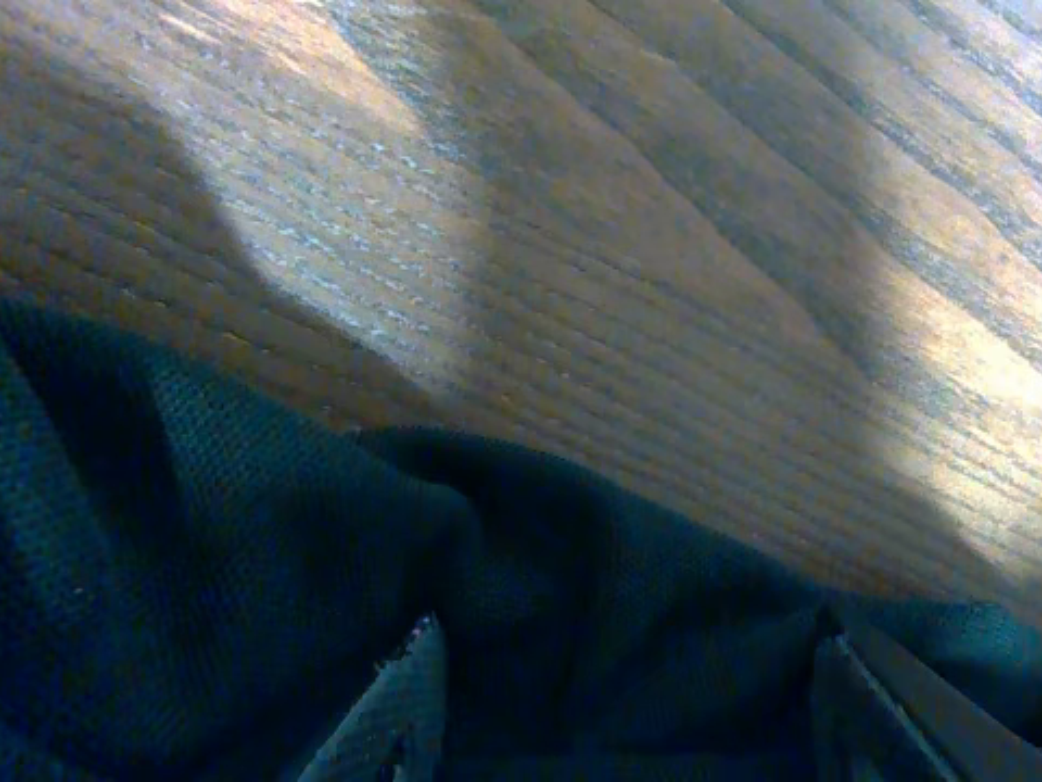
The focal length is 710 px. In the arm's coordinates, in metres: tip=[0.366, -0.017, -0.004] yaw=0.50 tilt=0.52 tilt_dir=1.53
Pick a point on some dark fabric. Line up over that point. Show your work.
Dark fabric: at (237, 596)
Where the gripper would land: (600, 636)
Offset right in the image ≈ -0.045 m
Offset up in the image ≈ 0.009 m
Image right, in the arm's axes = (cos(yaw), sin(yaw)) = (cos(0.50), sin(0.50)) = (0.878, 0.479)
Image up, in the arm's axes = (-sin(yaw), cos(yaw)) = (-0.479, 0.878)
Move = offset right × image right + offset up × image up = -0.045 × (0.878, 0.479) + 0.009 × (-0.479, 0.878) = (-0.044, -0.014) m
Goal = tip + move = (0.366, -0.017) + (-0.044, -0.014) = (0.322, -0.031) m
Distance to move = √((-0.044)² + (-0.014)²) = 0.046 m
Lined up before the move (within 0.02 m)? 0.046 ≥ 0.02, so no
